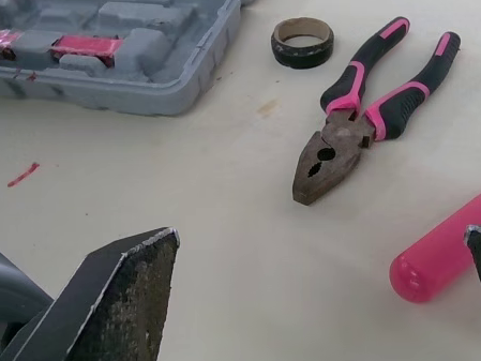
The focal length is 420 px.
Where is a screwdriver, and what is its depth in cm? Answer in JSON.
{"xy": [437, 258], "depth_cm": 16.6}
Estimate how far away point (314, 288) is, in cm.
17.6
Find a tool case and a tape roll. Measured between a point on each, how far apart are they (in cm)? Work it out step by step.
Tool case: at (130, 35), depth ≈ 27.9 cm
Tape roll: at (306, 57), depth ≈ 27.0 cm
Gap in the image plane ≈ 11.9 cm
Depth gap = 27.9 − 27.0 = 0.9 cm
Distance = √(gap in the image plane² + depth gap²) = √(11.9² + 0.9²) = 11.9 cm
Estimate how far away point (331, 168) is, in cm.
20.7
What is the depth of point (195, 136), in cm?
24.1
